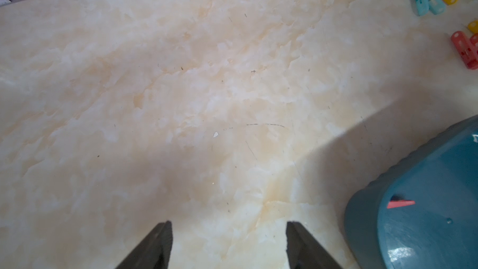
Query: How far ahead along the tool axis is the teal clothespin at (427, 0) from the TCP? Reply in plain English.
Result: Moving straight along its axis, the tool tip reaches the level of the teal clothespin at (427, 0) after 26.6 centimetres.
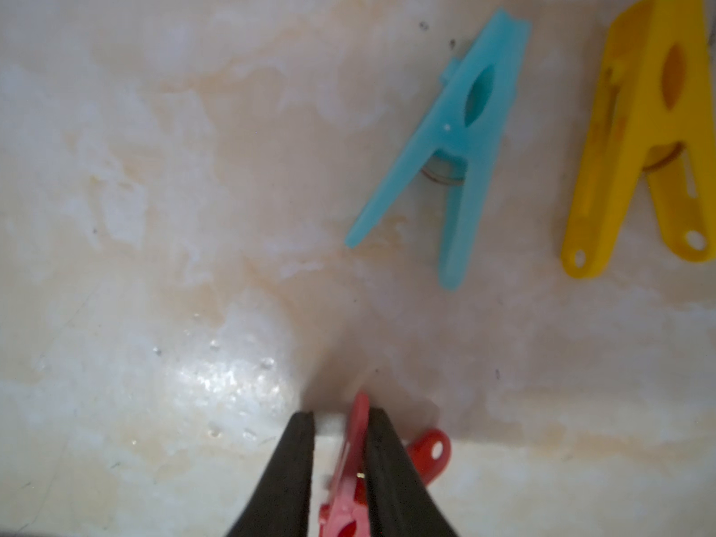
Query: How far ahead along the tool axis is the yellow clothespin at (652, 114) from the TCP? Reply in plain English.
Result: Moving straight along its axis, the tool tip reaches the level of the yellow clothespin at (652, 114) after 0.9 centimetres.
